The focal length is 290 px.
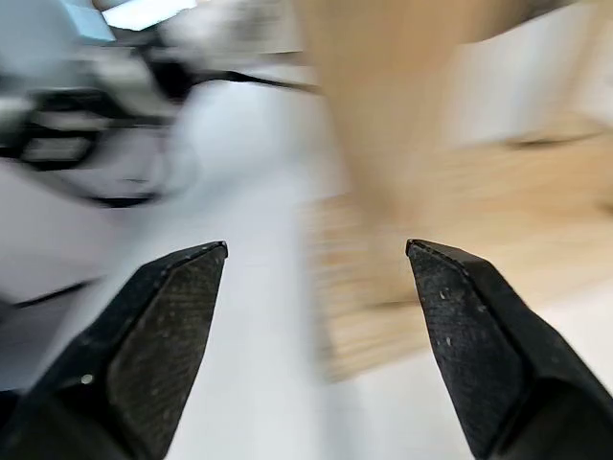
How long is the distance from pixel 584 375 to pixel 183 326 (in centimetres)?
8.1

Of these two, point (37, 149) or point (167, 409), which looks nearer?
point (167, 409)

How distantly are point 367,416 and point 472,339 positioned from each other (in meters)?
0.112

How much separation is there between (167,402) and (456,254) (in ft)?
0.254

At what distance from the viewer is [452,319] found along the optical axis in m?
0.071

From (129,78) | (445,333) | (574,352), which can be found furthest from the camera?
(129,78)

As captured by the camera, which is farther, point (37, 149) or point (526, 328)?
point (37, 149)

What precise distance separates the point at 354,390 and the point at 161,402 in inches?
4.96

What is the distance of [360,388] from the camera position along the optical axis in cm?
16.3

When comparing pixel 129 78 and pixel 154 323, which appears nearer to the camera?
pixel 154 323

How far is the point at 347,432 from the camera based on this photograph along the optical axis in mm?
148

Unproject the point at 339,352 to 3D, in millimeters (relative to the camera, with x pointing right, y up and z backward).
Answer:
(17, -70, -180)

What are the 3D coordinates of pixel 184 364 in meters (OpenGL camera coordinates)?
(-0.031, -0.030, -0.071)

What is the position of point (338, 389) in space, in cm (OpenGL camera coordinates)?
(1.5, -8.5, -16.6)

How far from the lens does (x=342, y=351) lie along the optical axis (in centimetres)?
18.0

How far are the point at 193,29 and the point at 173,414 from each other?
264 millimetres

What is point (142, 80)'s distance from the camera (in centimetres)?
22.8

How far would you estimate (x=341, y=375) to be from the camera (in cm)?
17.1

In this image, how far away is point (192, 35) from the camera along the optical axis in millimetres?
227

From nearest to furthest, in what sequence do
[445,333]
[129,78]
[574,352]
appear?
[574,352], [445,333], [129,78]

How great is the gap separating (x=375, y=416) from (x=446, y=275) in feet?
0.363

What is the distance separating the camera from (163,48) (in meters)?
0.226

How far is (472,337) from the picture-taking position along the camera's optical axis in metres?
0.063
